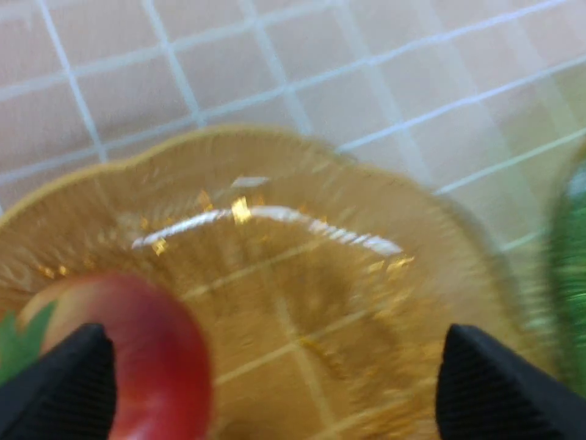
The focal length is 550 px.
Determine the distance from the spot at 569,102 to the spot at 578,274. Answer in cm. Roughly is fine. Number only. 9
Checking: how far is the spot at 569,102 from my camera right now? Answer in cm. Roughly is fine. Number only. 30
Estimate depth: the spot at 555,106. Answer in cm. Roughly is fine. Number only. 30
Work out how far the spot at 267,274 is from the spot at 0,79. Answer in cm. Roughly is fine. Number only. 14
